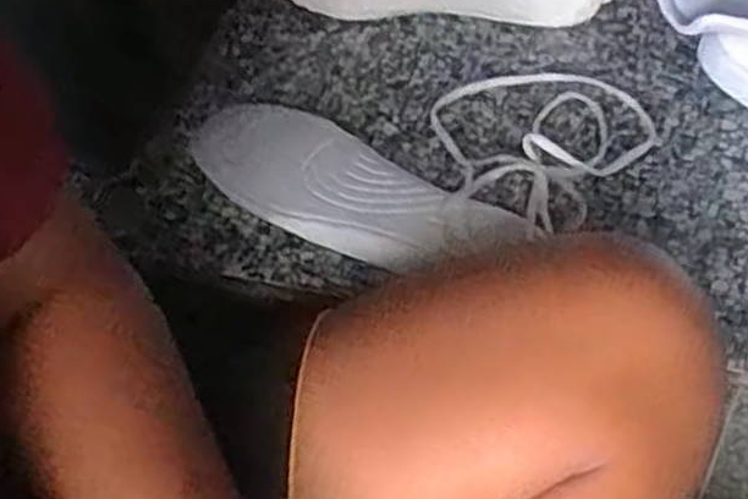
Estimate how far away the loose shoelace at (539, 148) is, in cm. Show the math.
Edge pixels: (436, 137), (660, 137)
True span ≈ 15.1 cm
Apparent span = 660 − 436 = 224 px
Focal length ≈ 920 px
Distance = focal length × true span / apparent span = 920 × 15.1 / 224 = 62.0 cm
